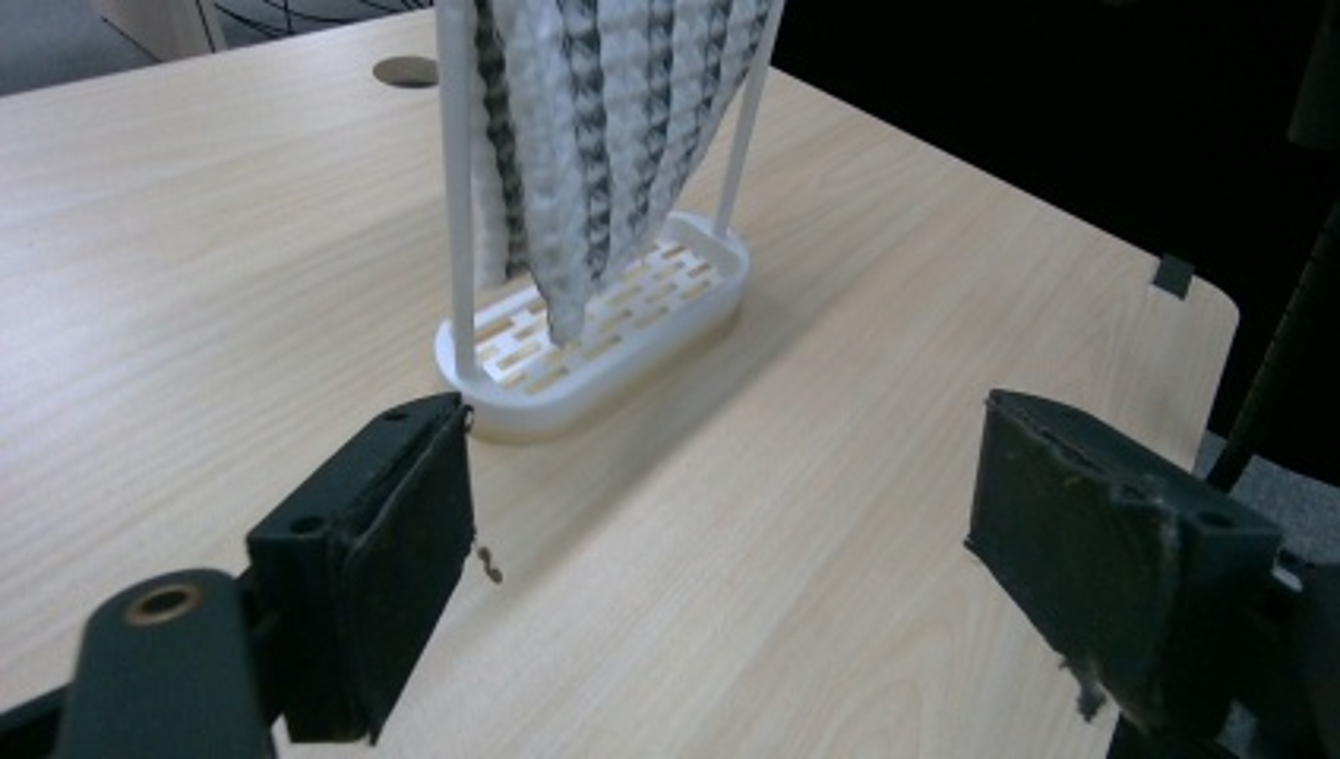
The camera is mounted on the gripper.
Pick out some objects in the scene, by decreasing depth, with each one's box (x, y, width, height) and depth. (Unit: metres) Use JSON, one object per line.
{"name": "white plastic rack", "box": [436, 0, 348, 440], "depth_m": 0.289}
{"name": "gray white woven cloth", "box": [468, 0, 303, 345], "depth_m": 0.187}

